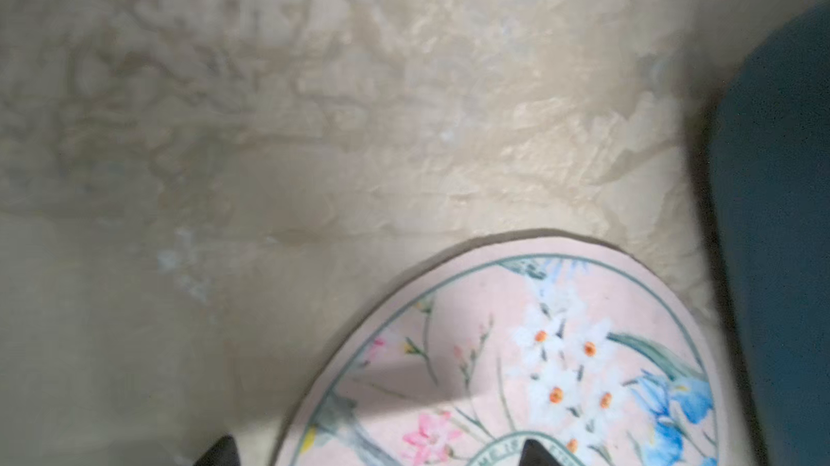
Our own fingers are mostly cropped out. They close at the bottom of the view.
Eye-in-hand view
What lateral offset do the fingertips have to make up to be aligned with the rose coaster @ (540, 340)? Roughly is fine. -> Right by 0.05 m.
I'd like to know the vertical offset, gripper frame, from my fingers' line to the rose coaster. Roughly is fine. -> Up by 0.02 m.
